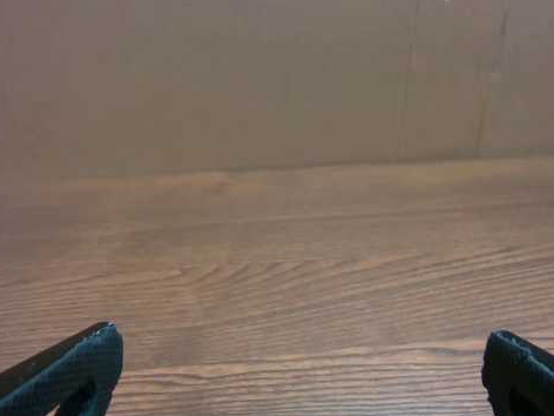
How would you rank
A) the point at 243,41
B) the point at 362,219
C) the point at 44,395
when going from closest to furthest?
the point at 44,395
the point at 362,219
the point at 243,41

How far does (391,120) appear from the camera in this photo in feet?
1.977

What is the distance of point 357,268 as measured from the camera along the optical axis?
1.277 ft

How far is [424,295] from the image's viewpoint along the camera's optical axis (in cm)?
34.9

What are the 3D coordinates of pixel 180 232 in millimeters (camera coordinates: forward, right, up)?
(469, -116, -29)

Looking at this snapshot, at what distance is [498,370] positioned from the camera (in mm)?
85

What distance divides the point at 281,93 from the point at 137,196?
25.6 centimetres

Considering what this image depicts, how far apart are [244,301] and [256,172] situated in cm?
29.8

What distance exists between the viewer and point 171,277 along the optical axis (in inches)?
15.44

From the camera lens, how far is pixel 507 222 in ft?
1.487

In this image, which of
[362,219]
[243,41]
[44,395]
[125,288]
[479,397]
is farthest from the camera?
[243,41]

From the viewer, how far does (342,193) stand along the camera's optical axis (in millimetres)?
539

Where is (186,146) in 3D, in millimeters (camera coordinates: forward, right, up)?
(605, -140, 96)

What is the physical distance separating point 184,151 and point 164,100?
8.1 centimetres

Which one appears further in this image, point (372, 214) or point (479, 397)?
point (372, 214)

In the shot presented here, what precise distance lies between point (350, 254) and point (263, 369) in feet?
0.550

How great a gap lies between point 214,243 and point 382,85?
1.154ft

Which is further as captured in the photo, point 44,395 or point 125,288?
point 125,288

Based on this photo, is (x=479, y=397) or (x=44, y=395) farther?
(x=479, y=397)

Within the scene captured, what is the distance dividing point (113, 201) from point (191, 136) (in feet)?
0.487

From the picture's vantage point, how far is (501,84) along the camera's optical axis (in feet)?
1.920

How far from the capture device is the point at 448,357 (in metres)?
0.287

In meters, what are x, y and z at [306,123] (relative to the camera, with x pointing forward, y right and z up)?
(0.597, 0.048, 0.131)
